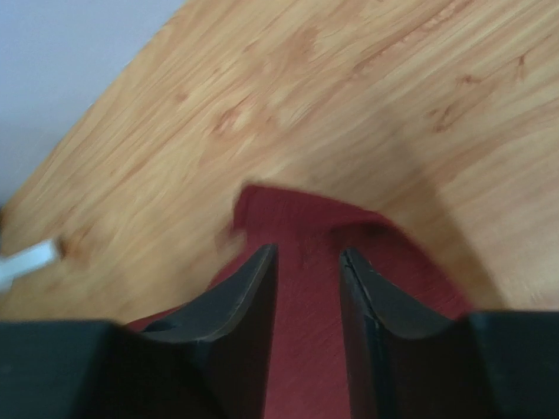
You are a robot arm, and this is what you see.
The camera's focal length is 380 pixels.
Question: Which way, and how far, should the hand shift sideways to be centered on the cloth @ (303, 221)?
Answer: Roughly 0.004 m to the left for the cloth @ (303, 221).

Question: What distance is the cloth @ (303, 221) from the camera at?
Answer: It's about 0.369 m away.

